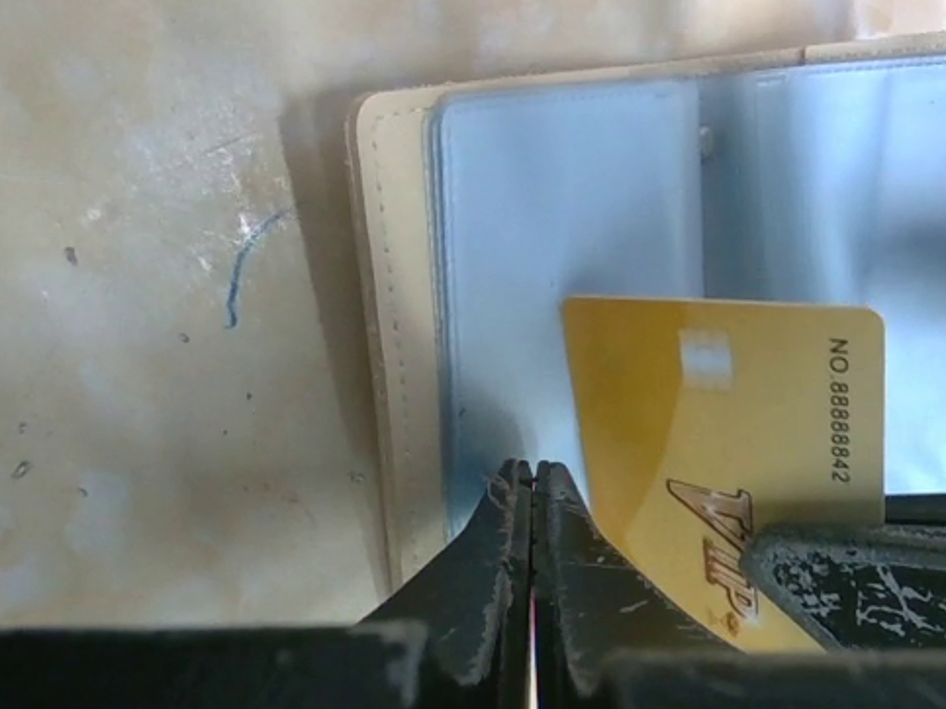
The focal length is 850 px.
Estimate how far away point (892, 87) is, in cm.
16.9
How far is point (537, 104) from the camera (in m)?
0.139
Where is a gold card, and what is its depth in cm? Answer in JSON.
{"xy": [729, 388], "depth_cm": 13.8}
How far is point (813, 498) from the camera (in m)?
0.136
